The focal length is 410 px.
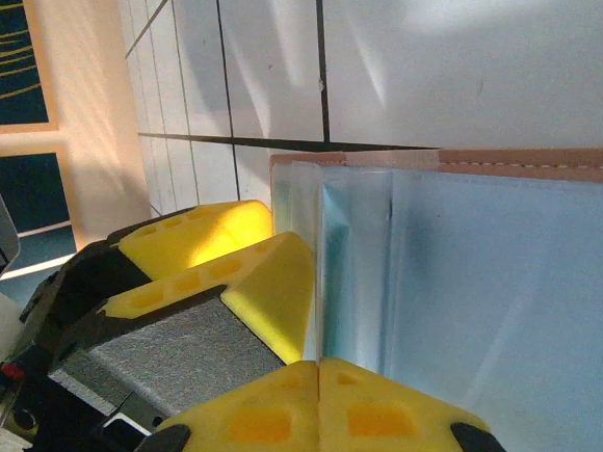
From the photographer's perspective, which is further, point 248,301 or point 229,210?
point 229,210

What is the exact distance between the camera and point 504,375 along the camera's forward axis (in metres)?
0.09

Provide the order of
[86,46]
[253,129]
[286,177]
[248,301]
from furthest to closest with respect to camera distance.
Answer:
[86,46], [253,129], [286,177], [248,301]

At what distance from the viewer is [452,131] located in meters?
0.09

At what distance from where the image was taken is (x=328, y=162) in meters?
0.14

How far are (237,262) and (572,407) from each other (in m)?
0.09

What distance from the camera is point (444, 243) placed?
0.10 m

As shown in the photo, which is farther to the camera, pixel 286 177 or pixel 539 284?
pixel 286 177

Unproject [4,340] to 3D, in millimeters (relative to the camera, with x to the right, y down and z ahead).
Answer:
(-107, 41, 148)

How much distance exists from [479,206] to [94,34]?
677mm

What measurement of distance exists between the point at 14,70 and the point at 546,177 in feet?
2.28

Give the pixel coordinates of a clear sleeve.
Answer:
[352,267]

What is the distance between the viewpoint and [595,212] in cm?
6.5

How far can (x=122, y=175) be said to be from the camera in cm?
65.8

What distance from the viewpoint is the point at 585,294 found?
68mm

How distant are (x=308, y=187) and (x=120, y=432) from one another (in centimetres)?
9.5

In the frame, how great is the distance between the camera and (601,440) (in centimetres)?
7.1

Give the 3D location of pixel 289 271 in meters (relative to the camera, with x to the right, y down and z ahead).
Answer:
(-0.004, 0.014, 0.127)
